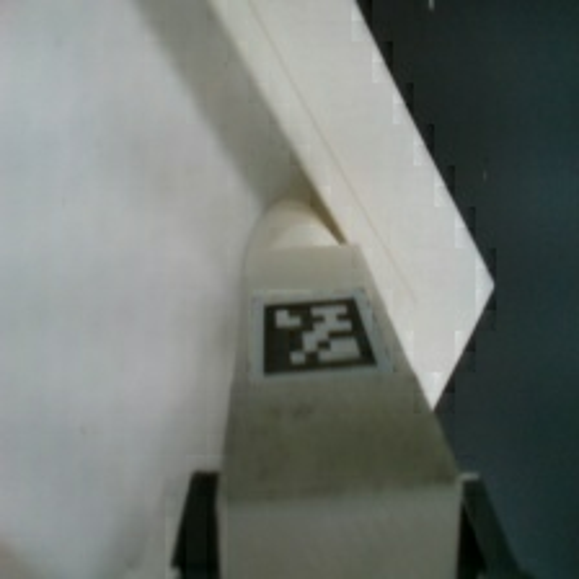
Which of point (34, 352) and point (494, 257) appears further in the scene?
point (494, 257)

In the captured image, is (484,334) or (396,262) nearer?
(396,262)

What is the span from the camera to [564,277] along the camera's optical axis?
0.17 m

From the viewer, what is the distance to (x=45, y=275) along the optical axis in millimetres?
130

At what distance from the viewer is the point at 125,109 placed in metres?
0.13

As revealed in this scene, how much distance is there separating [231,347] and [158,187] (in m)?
0.04

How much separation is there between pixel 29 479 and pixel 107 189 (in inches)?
2.46

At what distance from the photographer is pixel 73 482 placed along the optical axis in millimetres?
141

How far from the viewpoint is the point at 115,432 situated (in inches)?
5.56

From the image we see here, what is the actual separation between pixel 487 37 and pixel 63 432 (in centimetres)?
16.8

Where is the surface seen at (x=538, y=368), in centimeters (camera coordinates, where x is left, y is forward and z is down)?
(-10.4, 17.4, 2.0)

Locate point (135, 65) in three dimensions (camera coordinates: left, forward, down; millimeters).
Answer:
(49, 126, -38)

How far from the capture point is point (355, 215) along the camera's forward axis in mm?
120

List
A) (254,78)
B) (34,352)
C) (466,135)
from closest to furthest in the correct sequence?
(254,78) → (34,352) → (466,135)

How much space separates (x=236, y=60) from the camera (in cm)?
13.1

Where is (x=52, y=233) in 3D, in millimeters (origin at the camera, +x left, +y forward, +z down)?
(76, 129, -9)

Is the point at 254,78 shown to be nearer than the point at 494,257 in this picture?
Yes

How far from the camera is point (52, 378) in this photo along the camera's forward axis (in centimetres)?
13.5

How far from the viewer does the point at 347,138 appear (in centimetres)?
11.6

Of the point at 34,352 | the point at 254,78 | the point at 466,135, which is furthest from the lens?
the point at 466,135

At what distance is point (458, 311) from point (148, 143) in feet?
0.34

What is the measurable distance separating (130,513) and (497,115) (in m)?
0.16
